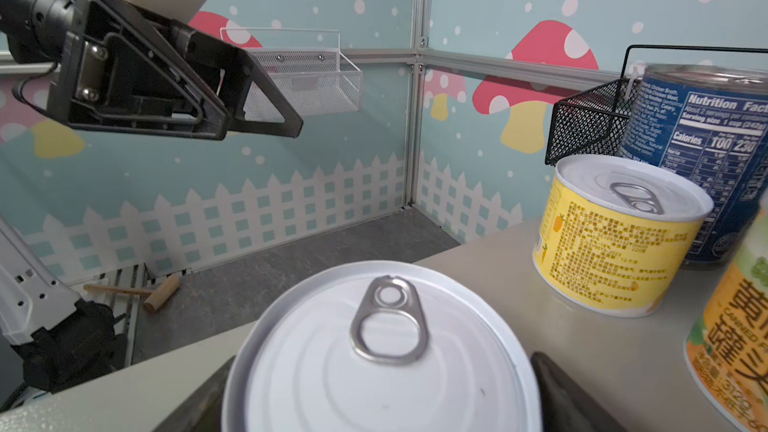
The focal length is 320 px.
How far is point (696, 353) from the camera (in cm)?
15.2
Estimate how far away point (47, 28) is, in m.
0.205
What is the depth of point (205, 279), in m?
0.700
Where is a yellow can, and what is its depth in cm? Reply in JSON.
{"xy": [624, 215], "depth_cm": 15.9}
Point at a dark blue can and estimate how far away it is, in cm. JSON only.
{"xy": [717, 125], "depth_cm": 18.1}
